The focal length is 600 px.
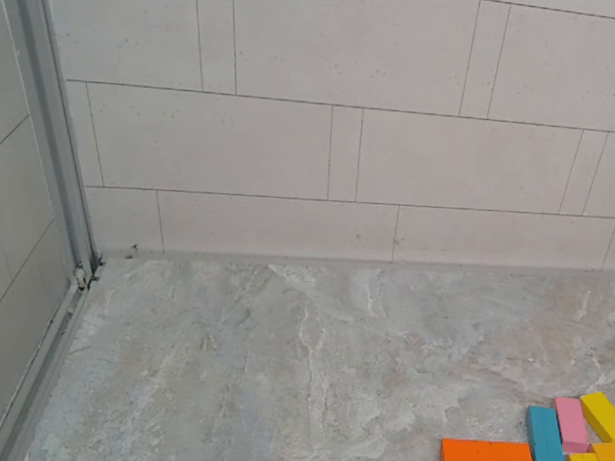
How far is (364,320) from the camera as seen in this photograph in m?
0.689

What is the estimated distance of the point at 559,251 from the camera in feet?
2.664

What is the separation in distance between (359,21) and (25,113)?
344 millimetres

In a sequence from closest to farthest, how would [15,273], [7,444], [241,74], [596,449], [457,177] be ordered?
[596,449], [7,444], [15,273], [241,74], [457,177]

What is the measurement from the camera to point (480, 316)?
2.294ft

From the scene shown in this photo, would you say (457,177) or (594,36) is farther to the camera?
(457,177)

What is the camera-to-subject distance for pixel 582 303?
729 millimetres

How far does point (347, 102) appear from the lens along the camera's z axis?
71.4 cm

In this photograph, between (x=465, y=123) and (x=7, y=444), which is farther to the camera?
(x=465, y=123)

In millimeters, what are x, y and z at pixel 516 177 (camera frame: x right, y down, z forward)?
(276, -64, 757)

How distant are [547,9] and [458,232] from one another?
0.284 m

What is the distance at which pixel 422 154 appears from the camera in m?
0.743

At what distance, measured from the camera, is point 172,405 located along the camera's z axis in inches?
23.13

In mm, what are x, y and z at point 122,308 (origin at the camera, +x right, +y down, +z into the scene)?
(-189, 82, 700)

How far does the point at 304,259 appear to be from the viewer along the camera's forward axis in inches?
30.72

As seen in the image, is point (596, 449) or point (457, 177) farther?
point (457, 177)

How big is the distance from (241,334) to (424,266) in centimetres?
25.8

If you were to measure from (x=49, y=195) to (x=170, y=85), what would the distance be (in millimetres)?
173

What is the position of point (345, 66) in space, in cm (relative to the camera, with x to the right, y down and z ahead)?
(4.8, -16.8, 69.4)

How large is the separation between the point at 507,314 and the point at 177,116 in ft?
1.435

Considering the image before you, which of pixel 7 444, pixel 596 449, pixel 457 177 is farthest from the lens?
pixel 457 177

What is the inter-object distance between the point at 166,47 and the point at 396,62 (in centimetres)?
24.0

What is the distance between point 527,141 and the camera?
733 millimetres
